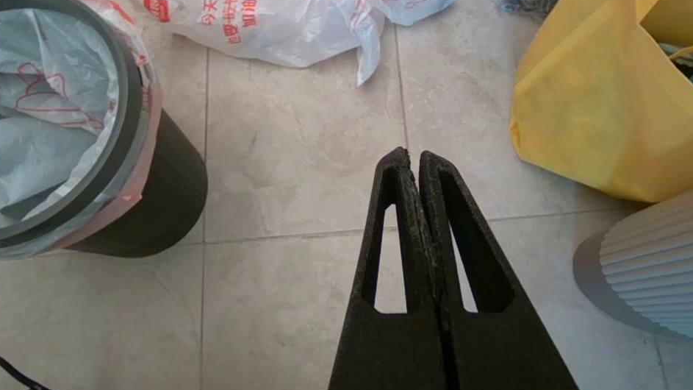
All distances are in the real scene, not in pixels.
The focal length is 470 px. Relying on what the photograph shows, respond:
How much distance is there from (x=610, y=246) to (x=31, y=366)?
752 millimetres

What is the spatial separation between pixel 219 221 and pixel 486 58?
47.1 centimetres

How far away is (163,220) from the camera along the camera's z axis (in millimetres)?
603

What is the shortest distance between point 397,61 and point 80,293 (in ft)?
1.85

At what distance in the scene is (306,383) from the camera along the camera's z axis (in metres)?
0.62

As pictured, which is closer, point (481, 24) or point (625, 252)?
point (625, 252)

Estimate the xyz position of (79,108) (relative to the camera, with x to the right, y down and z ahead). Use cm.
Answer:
(-28.8, -9.4, 52.8)

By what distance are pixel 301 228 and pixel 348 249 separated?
0.07 metres

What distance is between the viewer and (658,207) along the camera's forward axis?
1.554 feet

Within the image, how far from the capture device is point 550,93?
0.58 m

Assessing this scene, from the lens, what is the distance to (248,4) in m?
0.67

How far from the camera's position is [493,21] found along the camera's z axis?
0.73 m

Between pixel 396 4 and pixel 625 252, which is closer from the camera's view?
pixel 625 252

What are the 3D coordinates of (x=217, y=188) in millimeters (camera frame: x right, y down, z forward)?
(-187, -9, 705)

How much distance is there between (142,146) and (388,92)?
0.38 metres

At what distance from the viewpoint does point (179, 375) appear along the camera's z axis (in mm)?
632

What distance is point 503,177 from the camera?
0.67 metres

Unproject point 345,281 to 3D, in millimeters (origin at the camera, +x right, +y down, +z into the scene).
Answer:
(-1, 118, 651)

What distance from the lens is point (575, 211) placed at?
2.126 feet

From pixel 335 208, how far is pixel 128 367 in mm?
341
